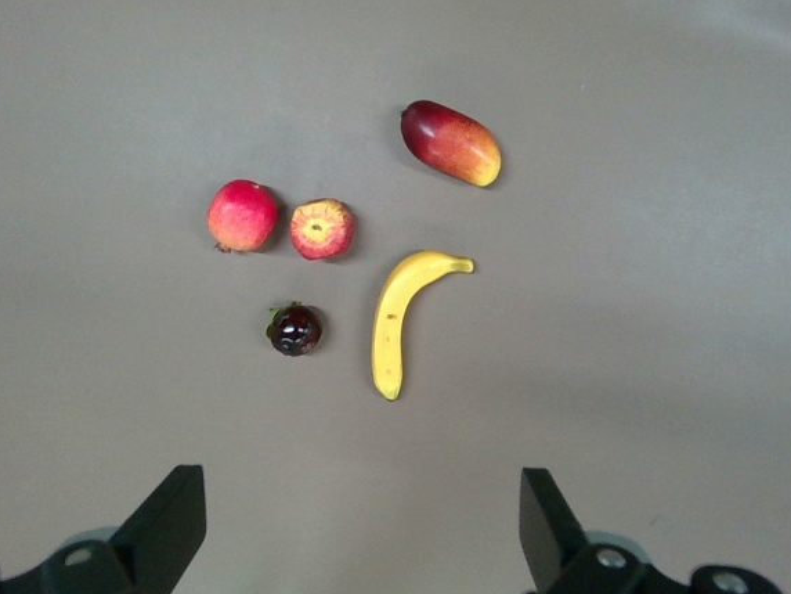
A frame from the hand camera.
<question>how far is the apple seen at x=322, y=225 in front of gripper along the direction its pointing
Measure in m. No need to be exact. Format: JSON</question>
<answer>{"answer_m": 0.42}</answer>
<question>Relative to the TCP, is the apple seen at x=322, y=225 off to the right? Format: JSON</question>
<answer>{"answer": false}</answer>
